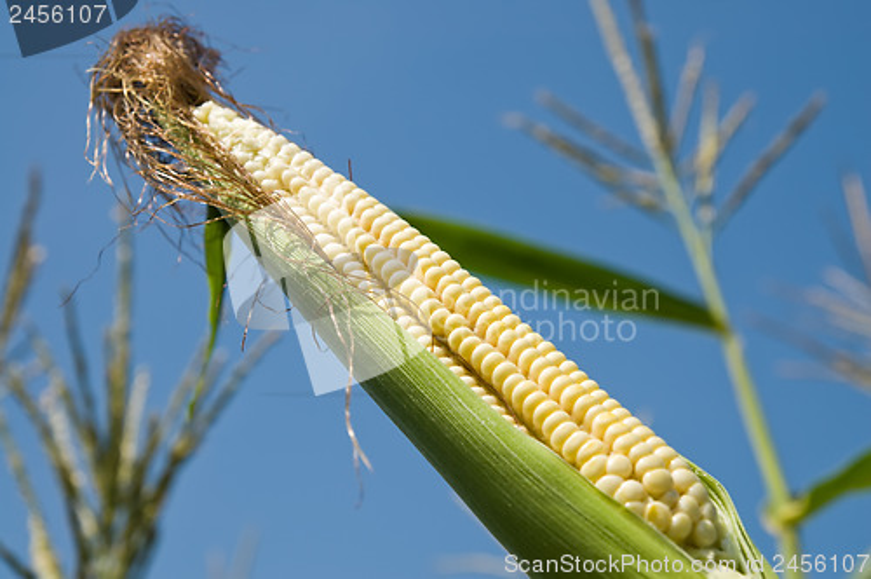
In the real world, how long is the corn cob? (in cm) A rough figure will do.
18 cm
At what distance from the camera does the corn cob appear? (in cm) A rough figure will do.
37 cm
